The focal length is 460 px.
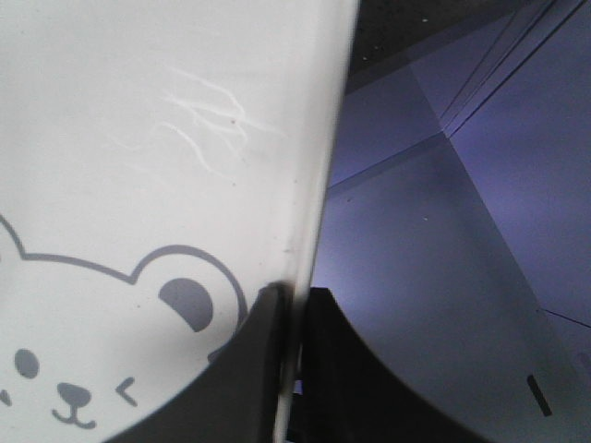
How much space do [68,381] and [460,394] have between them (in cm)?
108.4

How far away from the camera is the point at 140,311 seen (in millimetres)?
140

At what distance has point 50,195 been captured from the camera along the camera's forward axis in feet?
0.461

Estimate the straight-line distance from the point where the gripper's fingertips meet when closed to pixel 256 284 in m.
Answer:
0.018

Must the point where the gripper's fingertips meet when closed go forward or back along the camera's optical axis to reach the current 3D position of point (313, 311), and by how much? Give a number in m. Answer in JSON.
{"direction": "back", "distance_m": 0.020}

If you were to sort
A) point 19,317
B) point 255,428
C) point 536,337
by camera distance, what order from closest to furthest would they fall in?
point 255,428 → point 19,317 → point 536,337

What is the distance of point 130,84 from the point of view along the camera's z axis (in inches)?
5.22

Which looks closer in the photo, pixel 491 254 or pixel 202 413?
pixel 202 413

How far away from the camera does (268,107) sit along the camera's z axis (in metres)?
0.129

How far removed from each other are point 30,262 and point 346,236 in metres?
0.934

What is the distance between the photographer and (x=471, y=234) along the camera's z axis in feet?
3.443

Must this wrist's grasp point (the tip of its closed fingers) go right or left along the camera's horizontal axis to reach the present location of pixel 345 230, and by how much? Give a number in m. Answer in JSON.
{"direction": "right", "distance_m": 0.120}

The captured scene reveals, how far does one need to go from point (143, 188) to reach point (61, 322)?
2.04 inches

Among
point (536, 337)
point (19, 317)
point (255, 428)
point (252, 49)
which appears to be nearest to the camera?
point (255, 428)

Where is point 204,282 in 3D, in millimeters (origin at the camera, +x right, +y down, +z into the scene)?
(-26, 23, 136)

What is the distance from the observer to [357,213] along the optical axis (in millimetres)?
1055

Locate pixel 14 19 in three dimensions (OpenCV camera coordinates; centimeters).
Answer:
(-8.1, -5.4, 13.4)

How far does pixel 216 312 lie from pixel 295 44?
0.263 feet

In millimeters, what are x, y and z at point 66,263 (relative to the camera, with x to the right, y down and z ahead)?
(-70, 18, 142)

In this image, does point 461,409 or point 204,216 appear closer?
point 204,216

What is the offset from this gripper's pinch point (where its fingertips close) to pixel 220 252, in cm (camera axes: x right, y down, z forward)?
(-2.2, -1.6, 1.4)

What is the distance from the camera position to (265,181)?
131 millimetres

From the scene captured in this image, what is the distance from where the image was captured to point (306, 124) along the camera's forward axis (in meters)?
0.127

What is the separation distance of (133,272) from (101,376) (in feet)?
0.120

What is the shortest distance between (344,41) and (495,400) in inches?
45.54

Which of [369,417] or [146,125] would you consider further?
[146,125]

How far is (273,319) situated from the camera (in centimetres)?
9.6
